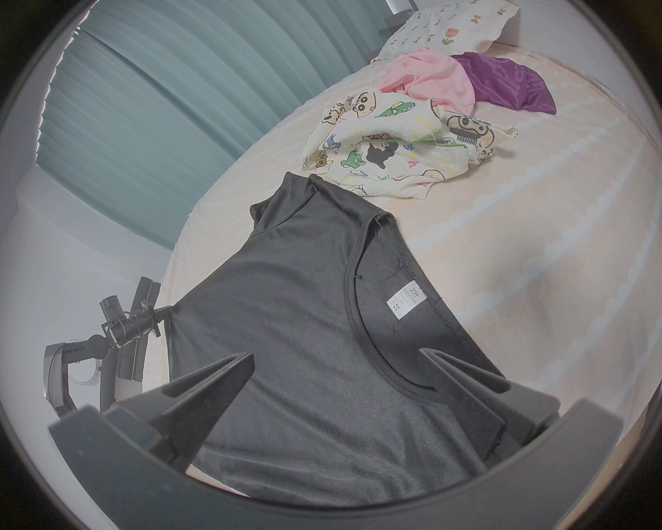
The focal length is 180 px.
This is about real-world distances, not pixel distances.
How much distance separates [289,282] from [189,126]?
65.41 inches

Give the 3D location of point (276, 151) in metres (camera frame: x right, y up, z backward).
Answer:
(-0.189, 0.403, -0.553)

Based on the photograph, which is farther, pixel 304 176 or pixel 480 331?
pixel 304 176

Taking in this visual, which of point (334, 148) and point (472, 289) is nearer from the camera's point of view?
point (472, 289)

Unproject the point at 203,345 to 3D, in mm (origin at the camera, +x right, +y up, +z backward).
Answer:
(-241, -151, -279)

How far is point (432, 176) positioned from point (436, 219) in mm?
53

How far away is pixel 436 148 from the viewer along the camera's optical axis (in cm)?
14.5

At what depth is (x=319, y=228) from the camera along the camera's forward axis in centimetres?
23.5

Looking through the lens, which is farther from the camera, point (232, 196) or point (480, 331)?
point (232, 196)

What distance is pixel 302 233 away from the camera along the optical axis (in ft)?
0.825

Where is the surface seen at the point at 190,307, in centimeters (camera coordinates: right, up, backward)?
(-34.8, -10.4, -37.1)

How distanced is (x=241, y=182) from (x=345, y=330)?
0.689 metres

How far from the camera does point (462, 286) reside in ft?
0.417

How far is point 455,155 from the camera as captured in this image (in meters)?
0.136

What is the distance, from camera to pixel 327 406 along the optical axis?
0.139 metres

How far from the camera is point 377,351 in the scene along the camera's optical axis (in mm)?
141

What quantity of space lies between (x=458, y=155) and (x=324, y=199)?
0.179 m

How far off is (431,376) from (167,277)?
45.90 inches

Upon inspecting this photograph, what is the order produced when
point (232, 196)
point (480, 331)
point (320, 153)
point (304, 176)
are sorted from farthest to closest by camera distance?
1. point (232, 196)
2. point (304, 176)
3. point (320, 153)
4. point (480, 331)

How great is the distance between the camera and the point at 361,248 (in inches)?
7.44

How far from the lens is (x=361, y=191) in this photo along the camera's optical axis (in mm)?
219

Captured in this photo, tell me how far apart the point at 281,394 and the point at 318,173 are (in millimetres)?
344

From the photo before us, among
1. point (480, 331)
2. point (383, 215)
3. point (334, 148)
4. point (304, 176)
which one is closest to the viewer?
point (480, 331)
